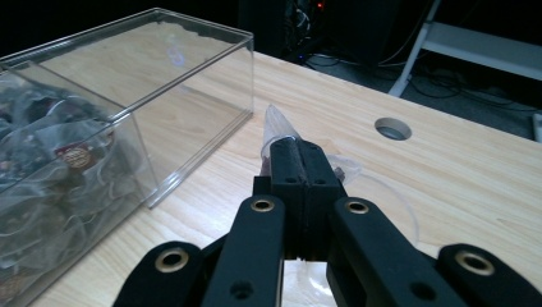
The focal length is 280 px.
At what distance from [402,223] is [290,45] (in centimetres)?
169.0

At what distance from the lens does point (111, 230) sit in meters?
0.253

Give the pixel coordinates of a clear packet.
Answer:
(278,128)

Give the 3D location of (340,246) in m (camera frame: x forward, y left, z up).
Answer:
(0.070, -0.018, -0.023)

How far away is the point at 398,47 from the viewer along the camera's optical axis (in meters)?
1.782

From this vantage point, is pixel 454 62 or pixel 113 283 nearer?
pixel 113 283

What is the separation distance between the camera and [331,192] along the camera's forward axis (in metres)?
0.080

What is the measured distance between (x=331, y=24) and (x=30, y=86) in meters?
1.861

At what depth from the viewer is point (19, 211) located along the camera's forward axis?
0.175 metres

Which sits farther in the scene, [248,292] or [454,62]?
[454,62]

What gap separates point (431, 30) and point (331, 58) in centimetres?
62.8

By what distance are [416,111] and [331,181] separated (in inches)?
15.52

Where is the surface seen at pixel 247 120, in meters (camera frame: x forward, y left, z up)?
(0.376, 0.031, 0.044)

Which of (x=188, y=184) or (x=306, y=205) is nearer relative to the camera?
(x=306, y=205)

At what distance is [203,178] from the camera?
0.995ft

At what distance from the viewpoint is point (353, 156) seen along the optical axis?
339 millimetres

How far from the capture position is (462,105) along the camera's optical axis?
5.408 ft

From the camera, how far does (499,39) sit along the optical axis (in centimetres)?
162.5
